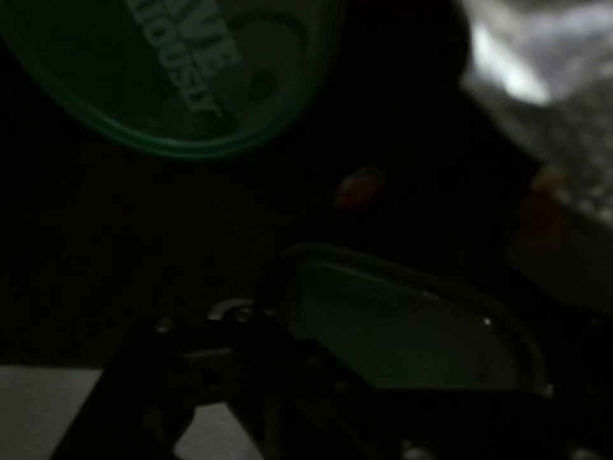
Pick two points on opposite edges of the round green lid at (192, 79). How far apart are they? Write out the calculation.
Real size ≈ 7.7 cm
Edges: (34, 79), (323, 79)
Size in the image = 323 − 34 = 289 px
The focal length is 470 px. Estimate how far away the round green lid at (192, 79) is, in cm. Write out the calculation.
Distance = focal length × real size ÷ size in the image = 470 × 7.7 ÷ 289 = 12.5 cm
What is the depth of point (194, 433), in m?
0.20
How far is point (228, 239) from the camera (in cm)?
16.1
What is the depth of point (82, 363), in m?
0.22
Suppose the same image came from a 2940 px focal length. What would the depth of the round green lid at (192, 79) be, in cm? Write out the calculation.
Distance = focal length × real size ÷ size in the image = 2940 × 7.7 ÷ 289 = 78.3 cm
